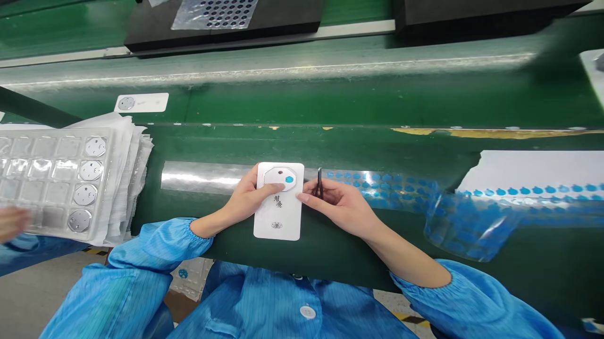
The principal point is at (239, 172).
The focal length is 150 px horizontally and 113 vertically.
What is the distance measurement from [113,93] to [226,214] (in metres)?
0.551

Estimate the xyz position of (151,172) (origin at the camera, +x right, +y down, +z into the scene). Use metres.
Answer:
(-0.218, 0.000, 0.372)

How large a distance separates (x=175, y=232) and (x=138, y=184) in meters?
0.186

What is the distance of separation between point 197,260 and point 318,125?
35.09 inches

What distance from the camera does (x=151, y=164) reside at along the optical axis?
0.375 metres

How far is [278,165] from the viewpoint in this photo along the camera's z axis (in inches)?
9.67

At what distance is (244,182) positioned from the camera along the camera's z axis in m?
0.243

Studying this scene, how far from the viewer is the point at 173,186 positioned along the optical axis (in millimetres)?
354

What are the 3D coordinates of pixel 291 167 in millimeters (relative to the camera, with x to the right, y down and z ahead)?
(86, -10, 245)

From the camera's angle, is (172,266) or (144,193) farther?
(144,193)

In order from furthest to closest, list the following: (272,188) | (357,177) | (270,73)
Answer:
(270,73)
(357,177)
(272,188)

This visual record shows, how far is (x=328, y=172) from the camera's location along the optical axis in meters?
0.301

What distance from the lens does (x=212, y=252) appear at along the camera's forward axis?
0.314m

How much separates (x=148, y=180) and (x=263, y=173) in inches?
11.46

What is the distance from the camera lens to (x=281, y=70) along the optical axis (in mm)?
359

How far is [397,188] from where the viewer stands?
0.273 m

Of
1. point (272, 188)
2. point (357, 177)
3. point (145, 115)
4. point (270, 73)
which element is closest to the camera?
point (272, 188)

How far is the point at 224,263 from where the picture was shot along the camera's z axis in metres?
0.376

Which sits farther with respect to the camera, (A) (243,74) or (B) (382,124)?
(A) (243,74)

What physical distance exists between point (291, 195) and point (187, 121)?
33.8cm

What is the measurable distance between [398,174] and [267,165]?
0.783ft

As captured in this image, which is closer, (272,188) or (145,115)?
(272,188)

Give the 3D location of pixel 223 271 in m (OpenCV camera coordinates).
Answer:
(-0.037, 0.309, 0.350)
